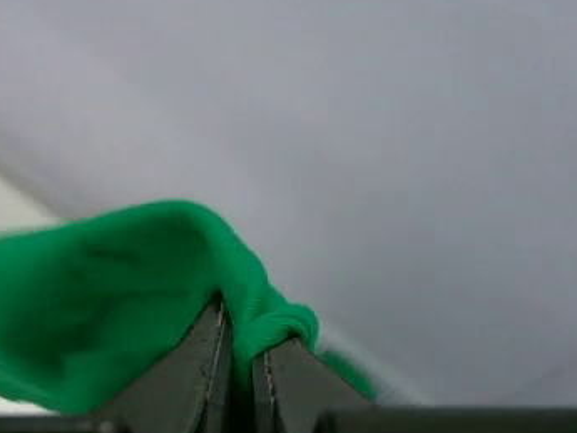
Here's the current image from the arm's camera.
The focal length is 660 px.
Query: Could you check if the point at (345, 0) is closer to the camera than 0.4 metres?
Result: No.
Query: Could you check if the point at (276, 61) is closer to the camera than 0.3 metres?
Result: No.
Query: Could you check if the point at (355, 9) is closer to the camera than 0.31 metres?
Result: No.
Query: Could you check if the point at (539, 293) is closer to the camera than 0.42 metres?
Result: No.
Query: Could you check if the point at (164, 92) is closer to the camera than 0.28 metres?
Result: No.
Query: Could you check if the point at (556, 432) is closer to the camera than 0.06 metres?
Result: Yes.
